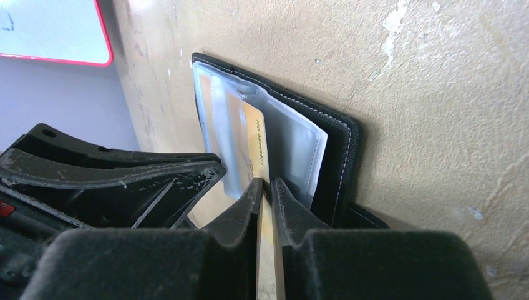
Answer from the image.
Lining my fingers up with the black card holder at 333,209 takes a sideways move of 1.2 in right.
